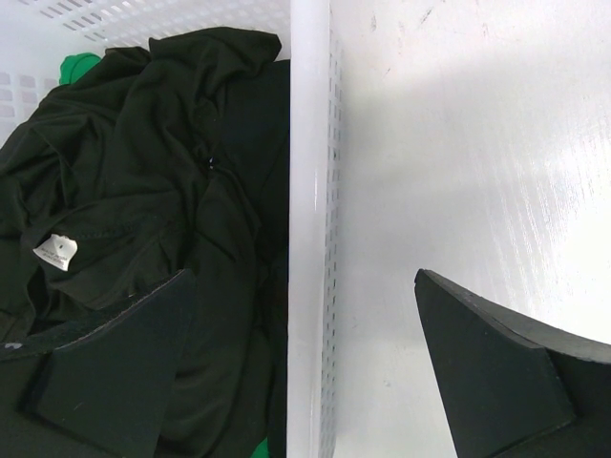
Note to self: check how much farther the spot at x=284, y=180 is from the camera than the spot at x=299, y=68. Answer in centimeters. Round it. 8 centimetres
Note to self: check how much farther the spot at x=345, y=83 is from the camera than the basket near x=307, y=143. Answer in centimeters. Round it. 10 centimetres
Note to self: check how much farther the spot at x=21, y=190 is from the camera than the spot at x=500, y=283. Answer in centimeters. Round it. 3 centimetres
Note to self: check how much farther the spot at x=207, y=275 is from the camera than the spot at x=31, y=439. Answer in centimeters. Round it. 13 centimetres
